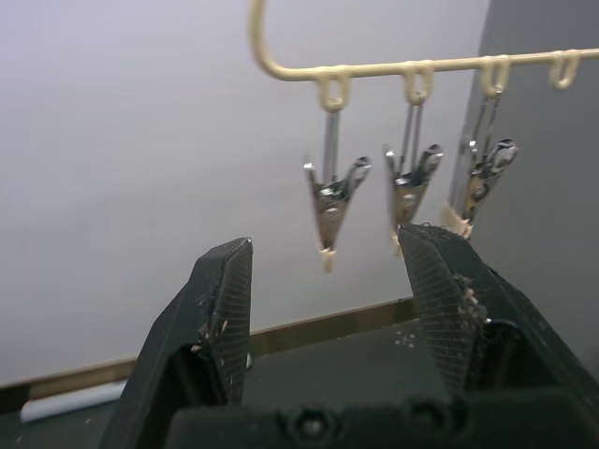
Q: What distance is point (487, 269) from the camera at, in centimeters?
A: Close to 7.3 cm.
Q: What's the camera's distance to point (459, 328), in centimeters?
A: The camera is 7.0 cm from point (459, 328).
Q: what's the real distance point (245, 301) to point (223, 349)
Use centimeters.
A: About 2.0 cm.
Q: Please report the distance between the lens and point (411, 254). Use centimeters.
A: I'd say 9.8 cm.
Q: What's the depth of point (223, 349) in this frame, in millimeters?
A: Roughly 71 mm from the viewpoint.
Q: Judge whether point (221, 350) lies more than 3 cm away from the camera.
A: yes
